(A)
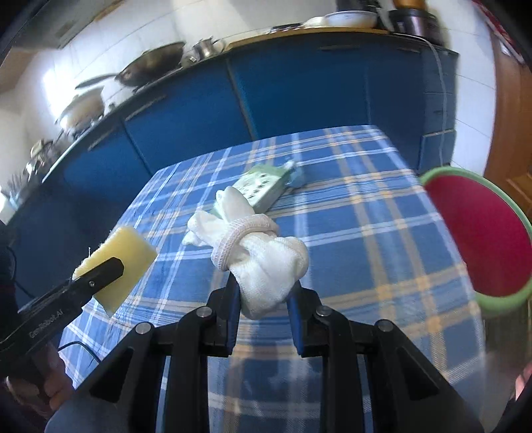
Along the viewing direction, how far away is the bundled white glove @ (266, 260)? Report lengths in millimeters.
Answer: It's about 93 millimeters away.
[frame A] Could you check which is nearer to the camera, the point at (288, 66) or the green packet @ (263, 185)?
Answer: The green packet @ (263, 185) is closer to the camera.
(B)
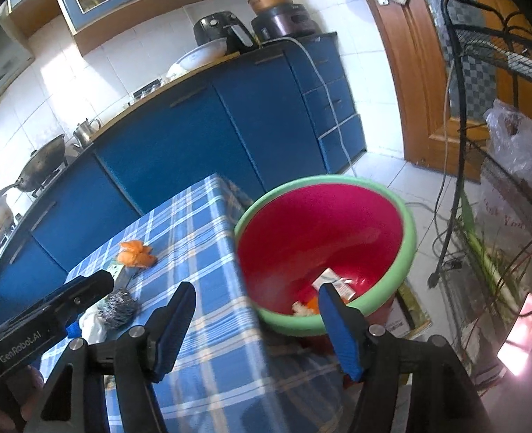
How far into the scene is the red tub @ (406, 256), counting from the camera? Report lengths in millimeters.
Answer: The camera is 184 millimeters from the red tub @ (406, 256).
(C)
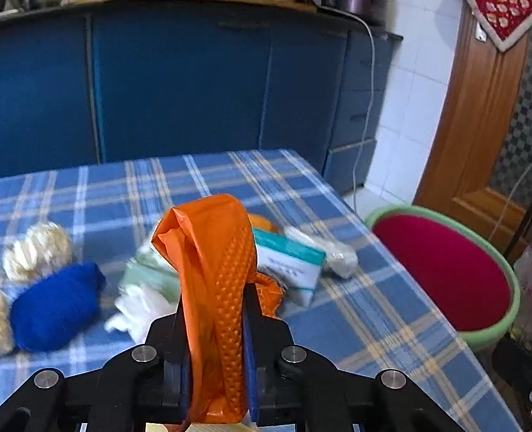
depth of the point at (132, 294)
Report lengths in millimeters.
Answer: Looks like 212 millimeters.
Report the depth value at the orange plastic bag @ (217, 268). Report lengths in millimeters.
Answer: Roughly 102 millimeters from the viewpoint.
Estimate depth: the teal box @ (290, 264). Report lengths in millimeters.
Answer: 242 millimeters, roughly.
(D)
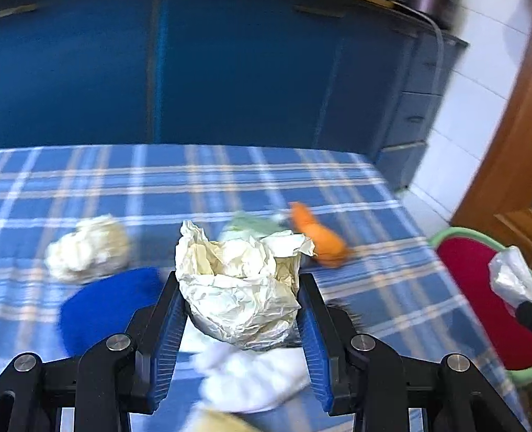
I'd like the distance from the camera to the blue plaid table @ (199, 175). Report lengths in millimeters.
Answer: Maybe 366 millimeters.
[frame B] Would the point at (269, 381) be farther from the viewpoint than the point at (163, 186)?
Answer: no
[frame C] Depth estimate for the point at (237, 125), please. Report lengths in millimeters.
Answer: It's about 830 millimeters away.
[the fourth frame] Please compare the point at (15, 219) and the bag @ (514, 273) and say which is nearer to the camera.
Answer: Should be the bag @ (514, 273).
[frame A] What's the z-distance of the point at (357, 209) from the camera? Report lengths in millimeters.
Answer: Roughly 205 millimeters.
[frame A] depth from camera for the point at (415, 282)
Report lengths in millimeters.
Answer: It's 127 millimeters away.
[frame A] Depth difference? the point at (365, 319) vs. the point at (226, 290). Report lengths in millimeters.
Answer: That's about 32 millimeters.
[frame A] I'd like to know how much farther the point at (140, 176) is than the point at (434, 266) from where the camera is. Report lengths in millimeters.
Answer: Just about 492 millimeters.
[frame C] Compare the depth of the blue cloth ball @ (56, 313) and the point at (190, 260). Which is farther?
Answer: Probably the blue cloth ball @ (56, 313).
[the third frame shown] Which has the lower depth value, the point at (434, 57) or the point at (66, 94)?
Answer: Going with the point at (66, 94).
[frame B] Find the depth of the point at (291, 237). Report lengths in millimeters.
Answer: It's about 403 millimeters away.
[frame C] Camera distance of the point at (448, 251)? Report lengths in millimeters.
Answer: The depth is 461 millimeters.
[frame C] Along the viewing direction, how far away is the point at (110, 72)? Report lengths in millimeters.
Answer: 522 millimeters or so.
